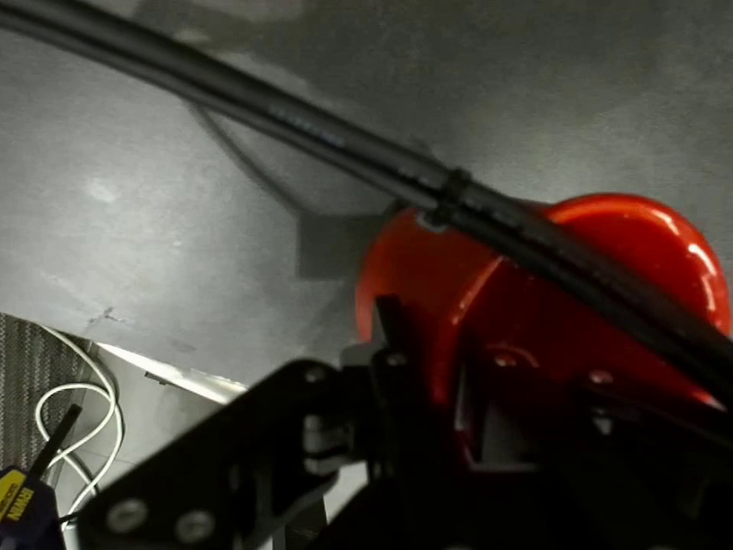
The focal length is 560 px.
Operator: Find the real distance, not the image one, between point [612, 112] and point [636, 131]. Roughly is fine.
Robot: 14 mm
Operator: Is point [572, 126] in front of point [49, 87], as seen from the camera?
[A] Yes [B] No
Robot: [B] No
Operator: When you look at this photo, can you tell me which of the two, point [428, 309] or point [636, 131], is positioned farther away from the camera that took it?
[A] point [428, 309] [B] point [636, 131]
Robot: [B] point [636, 131]
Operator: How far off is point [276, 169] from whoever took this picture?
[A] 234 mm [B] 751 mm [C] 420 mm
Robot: [A] 234 mm
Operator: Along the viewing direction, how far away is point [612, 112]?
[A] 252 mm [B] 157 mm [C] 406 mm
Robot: [A] 252 mm
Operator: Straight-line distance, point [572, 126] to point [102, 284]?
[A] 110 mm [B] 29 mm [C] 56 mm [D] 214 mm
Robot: [D] 214 mm
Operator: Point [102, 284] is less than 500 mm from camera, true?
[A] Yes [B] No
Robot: [A] Yes
